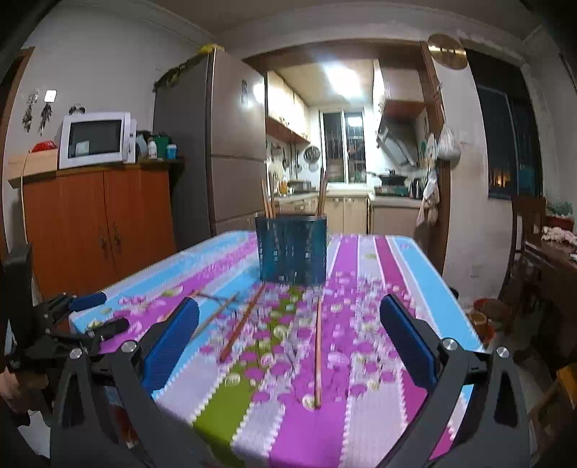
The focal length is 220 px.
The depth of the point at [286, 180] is 3.46 m.
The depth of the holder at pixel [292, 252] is 0.42 m.
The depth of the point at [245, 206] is 1.31 m.
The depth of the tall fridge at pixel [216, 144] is 1.03 m.
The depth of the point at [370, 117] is 3.15 m.
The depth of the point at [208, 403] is 0.17 m.
